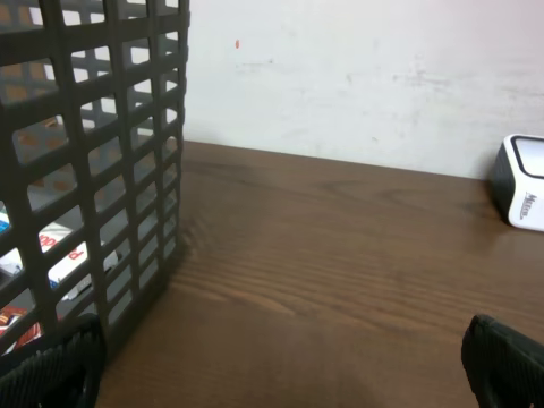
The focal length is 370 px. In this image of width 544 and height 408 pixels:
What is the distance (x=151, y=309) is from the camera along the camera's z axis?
0.319m

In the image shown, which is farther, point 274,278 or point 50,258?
point 274,278

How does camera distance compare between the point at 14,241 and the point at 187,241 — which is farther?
the point at 187,241

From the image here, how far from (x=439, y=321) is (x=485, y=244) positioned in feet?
0.511

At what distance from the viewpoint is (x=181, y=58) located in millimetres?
230

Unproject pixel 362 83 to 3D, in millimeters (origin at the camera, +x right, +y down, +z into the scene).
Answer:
(135, -181, 546)

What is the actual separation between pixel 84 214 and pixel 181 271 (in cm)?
18.8

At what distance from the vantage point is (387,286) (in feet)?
1.169

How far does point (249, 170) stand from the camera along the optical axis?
0.556m

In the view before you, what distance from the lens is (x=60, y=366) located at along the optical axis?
0.257 ft

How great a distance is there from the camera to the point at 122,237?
8.94 inches

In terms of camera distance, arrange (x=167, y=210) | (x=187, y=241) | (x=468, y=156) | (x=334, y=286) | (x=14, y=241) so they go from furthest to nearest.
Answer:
(x=468, y=156) → (x=187, y=241) → (x=334, y=286) → (x=167, y=210) → (x=14, y=241)

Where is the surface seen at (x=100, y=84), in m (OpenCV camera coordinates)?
(-0.077, -0.053, 0.166)

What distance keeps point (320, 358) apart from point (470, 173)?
43.7cm

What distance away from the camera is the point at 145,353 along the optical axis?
11.09 inches

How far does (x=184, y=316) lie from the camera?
12.37 inches

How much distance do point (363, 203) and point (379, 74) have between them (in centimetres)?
19.8
